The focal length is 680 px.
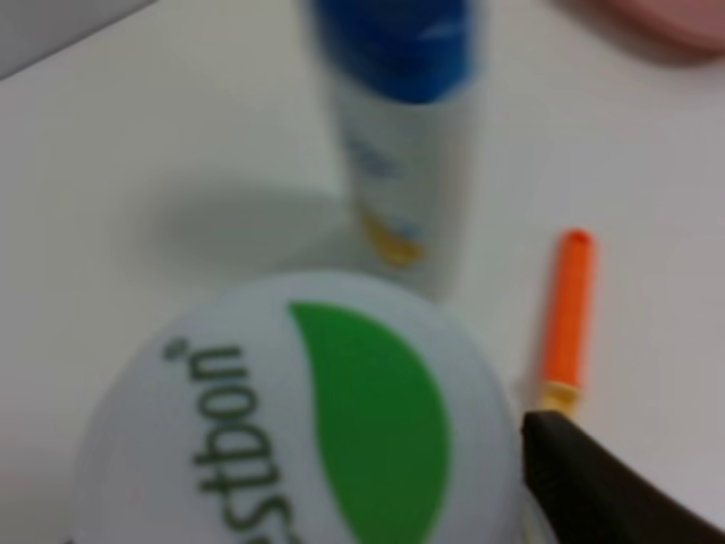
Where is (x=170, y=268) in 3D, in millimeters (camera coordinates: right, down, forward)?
(-75, -3, 260)

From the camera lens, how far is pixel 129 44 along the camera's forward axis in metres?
0.308

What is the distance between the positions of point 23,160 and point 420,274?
0.166 m

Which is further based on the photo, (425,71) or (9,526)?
(9,526)

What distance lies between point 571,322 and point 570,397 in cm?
2.8

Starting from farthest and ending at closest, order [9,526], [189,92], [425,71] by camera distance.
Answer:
[189,92], [9,526], [425,71]

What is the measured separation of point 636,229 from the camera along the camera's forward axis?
28.0 centimetres

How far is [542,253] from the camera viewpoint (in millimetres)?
272

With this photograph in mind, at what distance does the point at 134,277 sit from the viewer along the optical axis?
25.7 centimetres

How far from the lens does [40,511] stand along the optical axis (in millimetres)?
220

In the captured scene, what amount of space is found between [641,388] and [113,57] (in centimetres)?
25.7

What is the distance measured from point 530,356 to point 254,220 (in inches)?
4.63

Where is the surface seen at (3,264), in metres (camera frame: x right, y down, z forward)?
(-0.135, -0.004, 0.257)

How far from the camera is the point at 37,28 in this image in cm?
30.5

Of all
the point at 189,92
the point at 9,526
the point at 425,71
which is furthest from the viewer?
the point at 189,92

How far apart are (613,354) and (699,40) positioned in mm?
163

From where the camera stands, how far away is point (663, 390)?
252mm

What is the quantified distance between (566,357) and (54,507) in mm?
181

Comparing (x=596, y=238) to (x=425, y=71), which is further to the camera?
(x=596, y=238)

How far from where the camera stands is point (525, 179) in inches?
11.21

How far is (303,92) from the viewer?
0.301 meters

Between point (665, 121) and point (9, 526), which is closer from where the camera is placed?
point (9, 526)

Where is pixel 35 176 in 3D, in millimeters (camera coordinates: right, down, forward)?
(-132, -40, 274)
